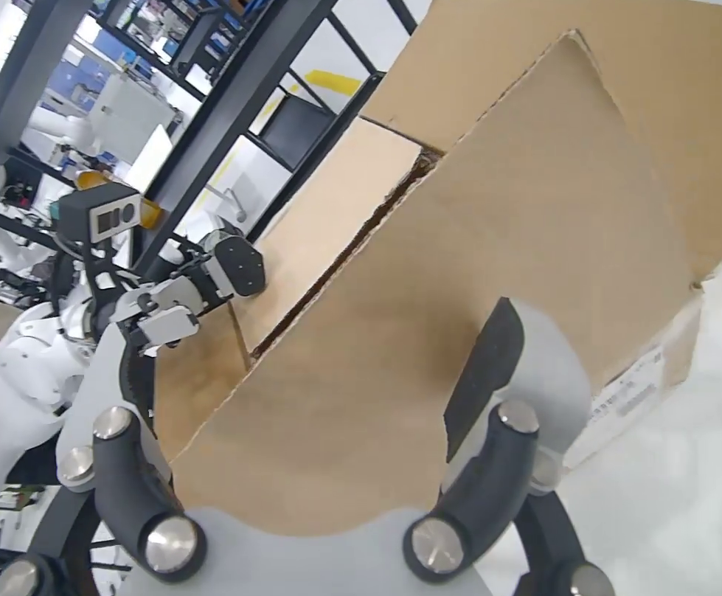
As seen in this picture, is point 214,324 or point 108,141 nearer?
point 214,324

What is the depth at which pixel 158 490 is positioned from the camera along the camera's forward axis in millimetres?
66

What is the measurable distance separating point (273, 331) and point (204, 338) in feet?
0.28

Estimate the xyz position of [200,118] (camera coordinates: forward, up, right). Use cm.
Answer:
(78.5, 42.0, -38.2)

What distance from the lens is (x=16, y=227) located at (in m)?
0.54

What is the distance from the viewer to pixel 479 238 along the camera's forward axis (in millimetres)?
113

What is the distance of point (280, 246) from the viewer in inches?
13.85

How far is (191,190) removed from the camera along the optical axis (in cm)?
64.5

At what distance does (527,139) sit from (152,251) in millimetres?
740

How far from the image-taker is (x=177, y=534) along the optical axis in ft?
0.19

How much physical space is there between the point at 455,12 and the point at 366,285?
0.31m

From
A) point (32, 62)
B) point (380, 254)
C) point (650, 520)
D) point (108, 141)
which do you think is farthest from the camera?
point (108, 141)

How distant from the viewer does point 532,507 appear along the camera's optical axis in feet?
0.27

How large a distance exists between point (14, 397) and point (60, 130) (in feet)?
3.77

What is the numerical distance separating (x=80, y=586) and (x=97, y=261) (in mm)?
304

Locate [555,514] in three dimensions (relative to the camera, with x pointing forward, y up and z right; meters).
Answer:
(0.082, -0.047, 0.042)

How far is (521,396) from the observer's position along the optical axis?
80 millimetres

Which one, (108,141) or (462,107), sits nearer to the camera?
(462,107)

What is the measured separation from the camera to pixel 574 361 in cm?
8.4

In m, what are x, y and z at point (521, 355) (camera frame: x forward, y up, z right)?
(0.083, -0.013, 0.035)

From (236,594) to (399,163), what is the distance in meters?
0.28

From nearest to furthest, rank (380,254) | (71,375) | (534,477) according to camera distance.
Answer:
(534,477) → (380,254) → (71,375)

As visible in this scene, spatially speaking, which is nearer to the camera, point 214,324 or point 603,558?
point 603,558
